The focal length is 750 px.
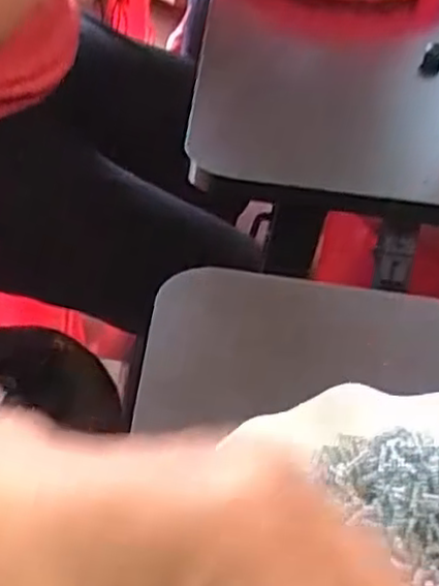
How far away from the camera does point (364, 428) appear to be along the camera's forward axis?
0.999 feet

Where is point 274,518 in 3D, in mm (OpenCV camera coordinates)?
(11, 44, 143)

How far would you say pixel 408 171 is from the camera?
2.436ft

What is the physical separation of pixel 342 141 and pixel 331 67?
0.264 feet

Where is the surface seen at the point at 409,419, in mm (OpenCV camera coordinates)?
(76, 51, 308)

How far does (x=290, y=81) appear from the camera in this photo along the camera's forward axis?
2.479 feet

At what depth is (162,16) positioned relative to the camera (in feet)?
7.638

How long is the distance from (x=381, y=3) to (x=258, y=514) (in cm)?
62.2

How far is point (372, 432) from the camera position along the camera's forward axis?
30.5 centimetres

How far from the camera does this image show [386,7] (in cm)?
69.0

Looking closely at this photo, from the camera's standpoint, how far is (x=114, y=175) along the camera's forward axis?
0.821 metres

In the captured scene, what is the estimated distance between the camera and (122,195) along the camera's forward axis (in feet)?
2.678

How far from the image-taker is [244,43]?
0.763 metres

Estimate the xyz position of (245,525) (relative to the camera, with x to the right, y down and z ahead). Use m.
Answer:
(0.005, 0.045, 0.143)

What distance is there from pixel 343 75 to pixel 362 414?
1.462 feet
